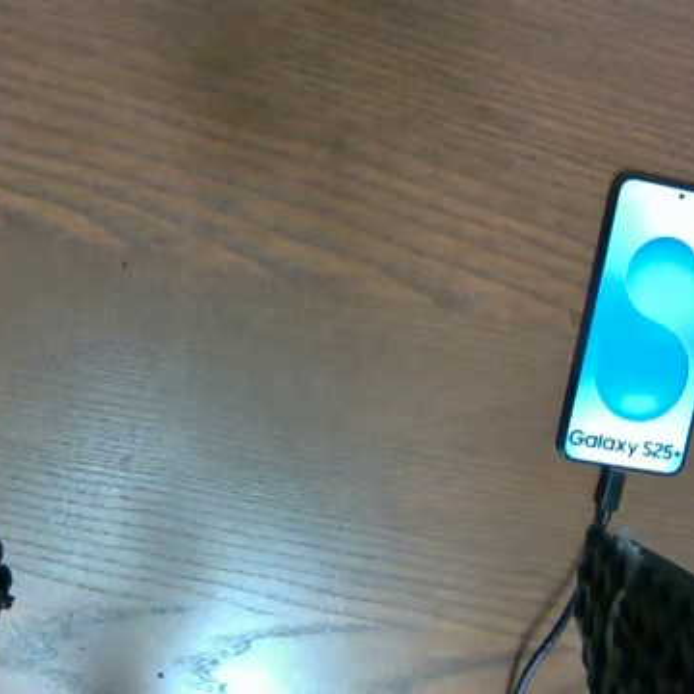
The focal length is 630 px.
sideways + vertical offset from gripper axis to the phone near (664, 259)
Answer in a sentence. In gripper coordinates, pointing the fingers straight at the phone near (664, 259) calls for a shift of 20.0 cm right and 3.3 cm down.
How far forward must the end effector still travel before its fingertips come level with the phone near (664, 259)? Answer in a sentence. The approach-axis offset between the TCP and the phone near (664, 259) is 25.4 cm.
